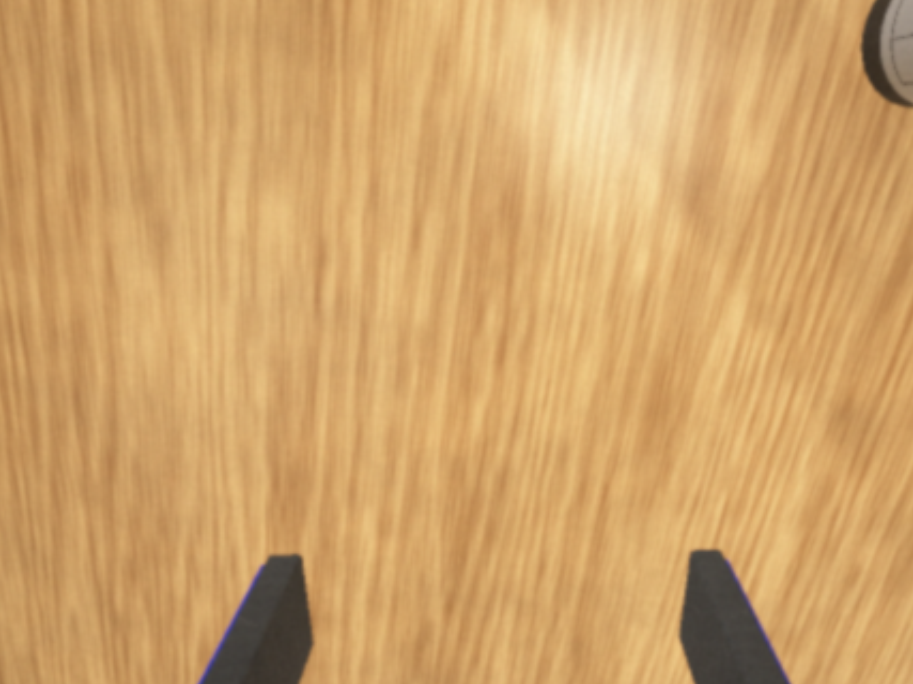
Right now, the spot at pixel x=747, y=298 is 220mm from the gripper tips.
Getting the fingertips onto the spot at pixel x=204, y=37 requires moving 119mm to the left, 116mm up and 190mm forward.
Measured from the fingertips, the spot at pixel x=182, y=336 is 245mm away.
